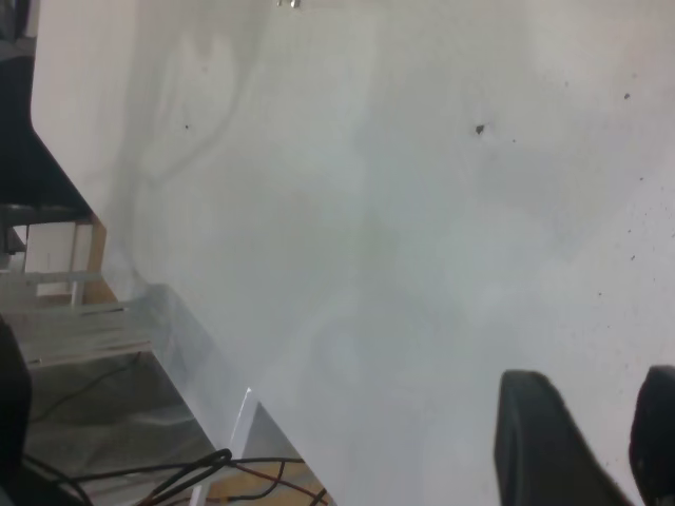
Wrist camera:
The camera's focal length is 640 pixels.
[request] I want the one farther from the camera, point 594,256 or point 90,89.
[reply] point 90,89
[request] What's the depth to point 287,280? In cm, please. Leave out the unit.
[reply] 41.7
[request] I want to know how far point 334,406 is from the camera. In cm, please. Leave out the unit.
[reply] 38.6
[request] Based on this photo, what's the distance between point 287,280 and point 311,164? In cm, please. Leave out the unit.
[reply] 7.8
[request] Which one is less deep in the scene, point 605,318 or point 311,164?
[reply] point 605,318
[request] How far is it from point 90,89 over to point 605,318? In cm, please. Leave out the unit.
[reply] 58.6
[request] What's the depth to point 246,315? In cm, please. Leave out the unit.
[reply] 45.9
